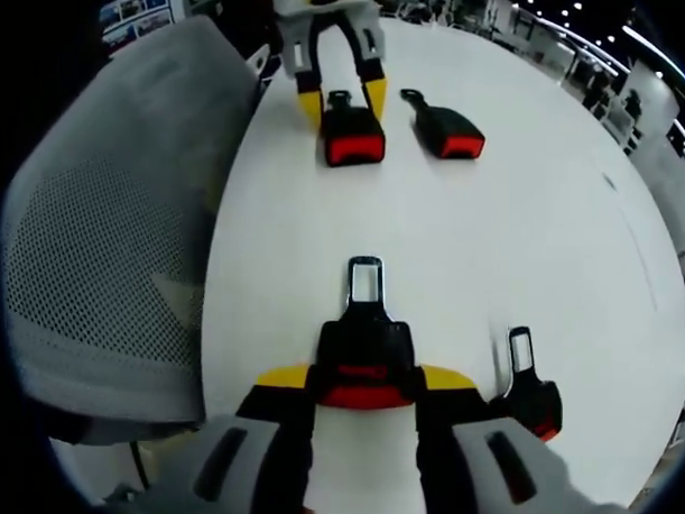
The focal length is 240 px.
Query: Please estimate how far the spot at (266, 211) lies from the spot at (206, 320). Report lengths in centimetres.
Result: Roughly 9 cm
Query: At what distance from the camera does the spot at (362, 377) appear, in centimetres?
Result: Roughly 10 cm
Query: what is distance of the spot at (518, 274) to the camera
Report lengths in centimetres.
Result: Roughly 14 cm
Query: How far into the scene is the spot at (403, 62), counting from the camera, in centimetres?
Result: Roughly 34 cm
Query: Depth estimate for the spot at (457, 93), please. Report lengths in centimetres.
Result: Roughly 28 cm
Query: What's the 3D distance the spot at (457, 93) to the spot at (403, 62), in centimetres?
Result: Roughly 16 cm
